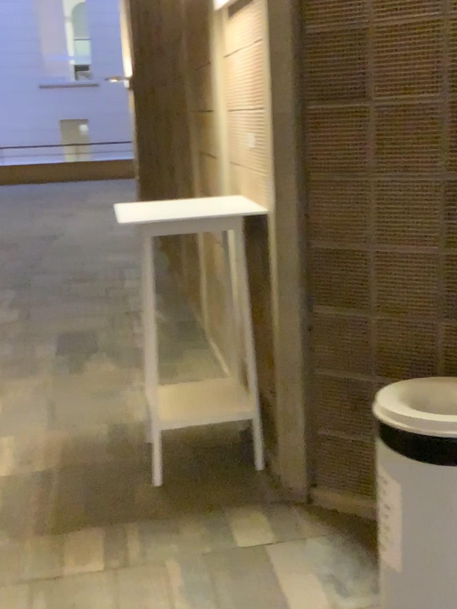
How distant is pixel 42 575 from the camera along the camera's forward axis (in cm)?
276

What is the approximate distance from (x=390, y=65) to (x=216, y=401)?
5.99 feet

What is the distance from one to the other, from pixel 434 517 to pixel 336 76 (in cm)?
151

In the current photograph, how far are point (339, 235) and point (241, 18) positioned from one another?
1.04 m

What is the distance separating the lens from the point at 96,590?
2.65 m

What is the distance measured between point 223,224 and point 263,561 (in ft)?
4.33

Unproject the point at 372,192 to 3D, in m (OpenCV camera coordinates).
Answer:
(0.51, -0.40, 2.72)

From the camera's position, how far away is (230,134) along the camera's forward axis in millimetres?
3555

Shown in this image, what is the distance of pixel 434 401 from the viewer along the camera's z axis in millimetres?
2282

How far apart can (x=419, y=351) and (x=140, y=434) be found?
167 centimetres

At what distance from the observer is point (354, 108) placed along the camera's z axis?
269cm

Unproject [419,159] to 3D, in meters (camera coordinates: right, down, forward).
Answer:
(0.65, -0.49, 2.61)

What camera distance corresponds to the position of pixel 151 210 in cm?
320

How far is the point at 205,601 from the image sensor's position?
2555mm

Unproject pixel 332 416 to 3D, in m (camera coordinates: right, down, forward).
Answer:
(0.41, 0.44, 3.03)

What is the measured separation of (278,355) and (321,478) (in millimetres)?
539

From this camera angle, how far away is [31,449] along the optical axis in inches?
150

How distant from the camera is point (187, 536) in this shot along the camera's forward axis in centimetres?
296
